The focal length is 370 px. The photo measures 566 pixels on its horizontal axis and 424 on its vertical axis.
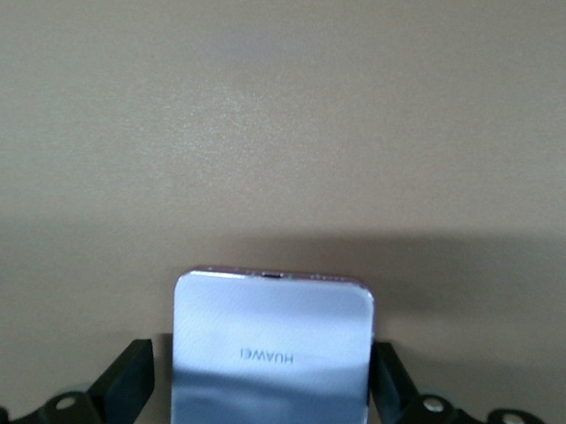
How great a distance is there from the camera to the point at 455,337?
144mm

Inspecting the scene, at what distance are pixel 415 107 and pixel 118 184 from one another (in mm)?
125

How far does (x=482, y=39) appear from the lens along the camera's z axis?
0.140 meters

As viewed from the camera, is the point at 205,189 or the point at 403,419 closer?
the point at 403,419

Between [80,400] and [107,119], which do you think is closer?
[80,400]

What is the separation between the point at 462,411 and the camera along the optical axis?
4.18 inches

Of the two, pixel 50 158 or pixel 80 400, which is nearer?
pixel 80 400

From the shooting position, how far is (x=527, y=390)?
142 mm

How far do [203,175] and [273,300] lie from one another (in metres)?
0.059

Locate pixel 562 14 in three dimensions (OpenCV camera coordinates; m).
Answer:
(0.104, -0.073, 0.136)

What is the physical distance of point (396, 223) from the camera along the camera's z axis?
14.6 centimetres

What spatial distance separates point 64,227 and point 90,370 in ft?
0.209

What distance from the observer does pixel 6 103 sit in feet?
0.536

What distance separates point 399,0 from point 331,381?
0.479 ft

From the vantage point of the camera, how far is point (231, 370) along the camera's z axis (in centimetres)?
13.7

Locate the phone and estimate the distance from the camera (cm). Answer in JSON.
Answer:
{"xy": [270, 360], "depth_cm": 13.5}

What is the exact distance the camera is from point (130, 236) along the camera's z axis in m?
0.159

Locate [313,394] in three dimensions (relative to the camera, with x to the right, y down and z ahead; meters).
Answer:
(0.011, 0.066, 0.134)
